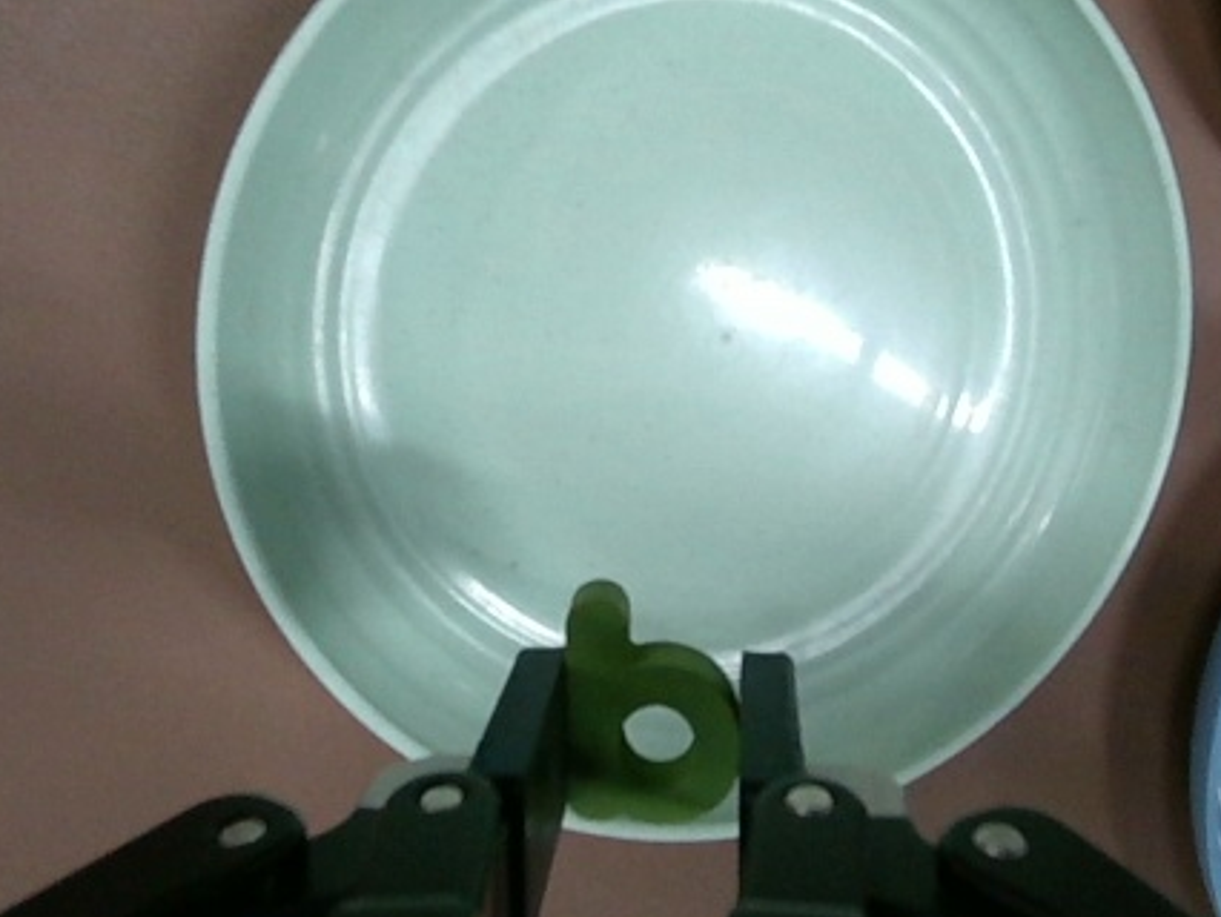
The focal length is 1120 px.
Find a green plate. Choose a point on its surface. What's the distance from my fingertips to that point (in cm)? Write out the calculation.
Where the fingertips would meet: at (652, 750), depth: about 16.4 cm
Green plate: at (697, 224), depth: about 22.9 cm
Ahead = object depth - fingertip depth = 22.9 - 16.4 = 6.5 cm
Right of the fingertips: about 0.5 cm
Down from the fingertips: about -8.4 cm
Distance = sqrt(ahead^2 + right^2 + down^2) = sqrt(6.5^2 + 0.5^2 + (-8.4)^2) = 10.6 cm
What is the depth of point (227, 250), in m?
0.183
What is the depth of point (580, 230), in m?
0.222
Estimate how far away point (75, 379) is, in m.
0.204
